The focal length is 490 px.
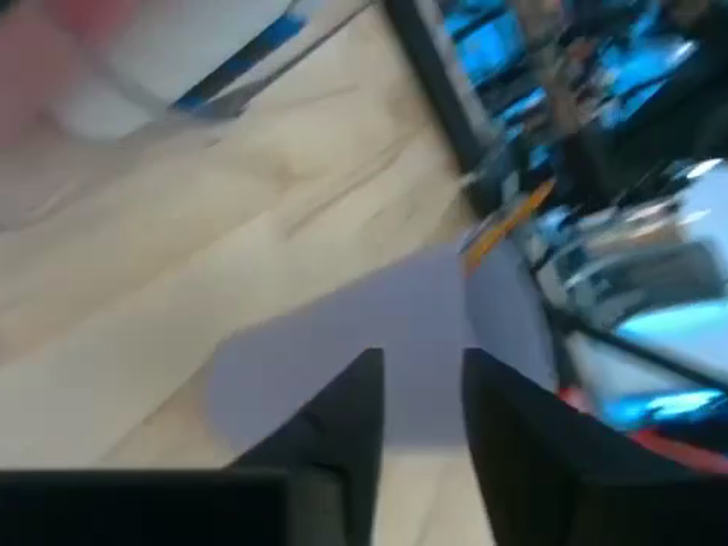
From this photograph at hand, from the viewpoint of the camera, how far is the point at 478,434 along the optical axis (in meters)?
0.091

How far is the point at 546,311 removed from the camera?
598mm

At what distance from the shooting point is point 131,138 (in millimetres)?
227

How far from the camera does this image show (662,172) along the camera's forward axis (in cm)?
22.7

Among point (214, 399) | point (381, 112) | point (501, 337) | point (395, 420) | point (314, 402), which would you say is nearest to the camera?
point (314, 402)

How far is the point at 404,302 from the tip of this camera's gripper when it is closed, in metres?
0.046

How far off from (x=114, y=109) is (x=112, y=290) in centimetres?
7.6

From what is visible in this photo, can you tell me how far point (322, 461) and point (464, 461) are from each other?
352 mm

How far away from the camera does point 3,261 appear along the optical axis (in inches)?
6.75

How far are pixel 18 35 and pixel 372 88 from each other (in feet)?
0.950

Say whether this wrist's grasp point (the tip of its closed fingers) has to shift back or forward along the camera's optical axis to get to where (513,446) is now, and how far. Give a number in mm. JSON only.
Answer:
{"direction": "back", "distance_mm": 33}

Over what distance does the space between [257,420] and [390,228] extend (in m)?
0.224

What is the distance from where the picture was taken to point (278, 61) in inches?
13.26

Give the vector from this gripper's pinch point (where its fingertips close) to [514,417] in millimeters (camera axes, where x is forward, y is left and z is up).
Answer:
(-34, -8, -2)

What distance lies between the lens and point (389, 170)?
0.418 m

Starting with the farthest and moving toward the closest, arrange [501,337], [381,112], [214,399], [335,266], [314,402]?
[381,112], [335,266], [214,399], [501,337], [314,402]

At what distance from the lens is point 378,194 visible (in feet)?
1.284

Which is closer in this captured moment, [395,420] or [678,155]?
[395,420]

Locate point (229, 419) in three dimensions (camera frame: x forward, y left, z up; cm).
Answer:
(21.0, 5.6, -6.2)

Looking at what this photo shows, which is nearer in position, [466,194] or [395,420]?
[395,420]

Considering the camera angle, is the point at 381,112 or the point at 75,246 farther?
the point at 381,112

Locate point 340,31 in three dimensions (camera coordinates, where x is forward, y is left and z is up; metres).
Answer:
(0.423, 0.020, 0.207)

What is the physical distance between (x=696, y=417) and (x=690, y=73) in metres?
0.520

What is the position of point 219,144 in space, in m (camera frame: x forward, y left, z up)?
(0.269, 0.078, 0.069)

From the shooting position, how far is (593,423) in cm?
6.9

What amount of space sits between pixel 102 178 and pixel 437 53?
460mm

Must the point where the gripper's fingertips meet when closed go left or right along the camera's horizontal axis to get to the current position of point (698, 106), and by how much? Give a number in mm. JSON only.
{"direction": "right", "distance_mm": 137}
